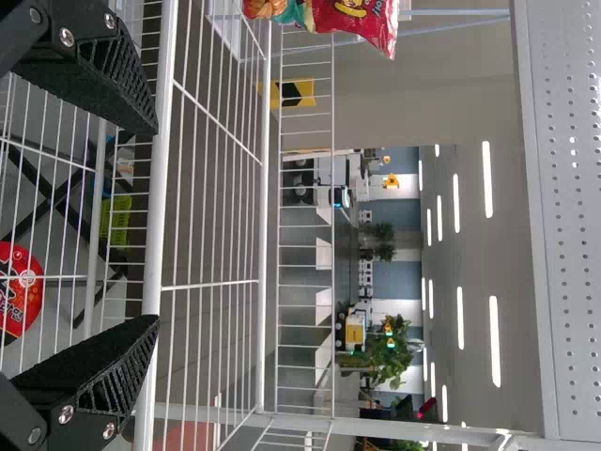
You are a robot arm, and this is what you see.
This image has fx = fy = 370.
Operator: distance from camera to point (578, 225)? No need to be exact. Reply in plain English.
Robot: It's 443 millimetres away.
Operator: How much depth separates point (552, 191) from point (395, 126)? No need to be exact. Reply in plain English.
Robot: I'd say 1460 millimetres.
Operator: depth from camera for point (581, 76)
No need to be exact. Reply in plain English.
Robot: I'd say 464 millimetres.
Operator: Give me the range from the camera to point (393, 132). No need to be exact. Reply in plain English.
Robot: Approximately 1982 millimetres.
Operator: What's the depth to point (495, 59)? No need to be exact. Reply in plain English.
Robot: It's 1457 millimetres away.
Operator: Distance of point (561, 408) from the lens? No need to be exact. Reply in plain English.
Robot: Roughly 420 millimetres from the viewpoint.
